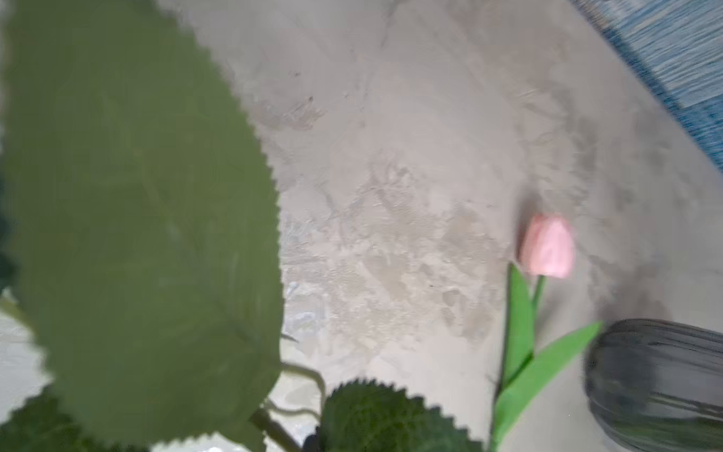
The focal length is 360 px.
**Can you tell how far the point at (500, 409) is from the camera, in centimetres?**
26.2 centimeters

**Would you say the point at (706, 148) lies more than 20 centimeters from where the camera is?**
yes

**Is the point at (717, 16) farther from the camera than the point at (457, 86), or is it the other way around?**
the point at (717, 16)

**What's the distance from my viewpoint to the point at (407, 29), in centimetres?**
27.0 centimeters

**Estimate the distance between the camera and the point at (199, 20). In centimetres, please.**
20.5 centimeters

